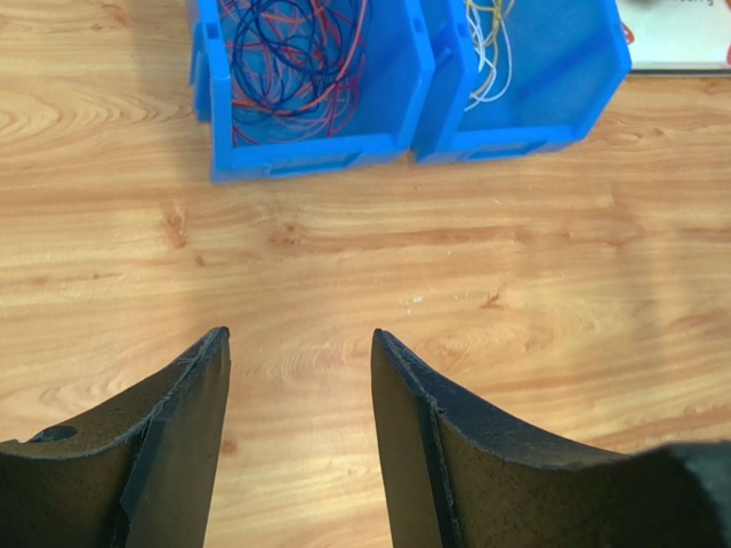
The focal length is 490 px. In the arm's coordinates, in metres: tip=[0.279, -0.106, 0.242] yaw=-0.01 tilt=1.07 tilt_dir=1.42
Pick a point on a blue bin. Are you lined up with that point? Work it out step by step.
Blue bin: pixel (571, 57)
Going straight down, the gripper lands at: (222, 353)
Error right in the image ≈ 0.277 m
Error up in the image ≈ 0.252 m
Image right, in the arm's axes = (cos(yaw), sin(yaw)) = (cos(-0.01), sin(-0.01)) = (1.000, -0.010)
Image up, in the arm's axes = (-sin(yaw), cos(yaw)) = (0.010, 1.000)
Move = error right × image right + error up × image up = 0.277 × (1.000, -0.010) + 0.252 × (0.010, 1.000) = (0.280, 0.249) m
New position = tip + move = (0.279, -0.106) + (0.280, 0.249) = (0.559, 0.143) m
Distance to move = √(0.280² + 0.249²) = 0.375 m
Lined up (within 0.02 m)? 0.375 ≥ 0.02, so no
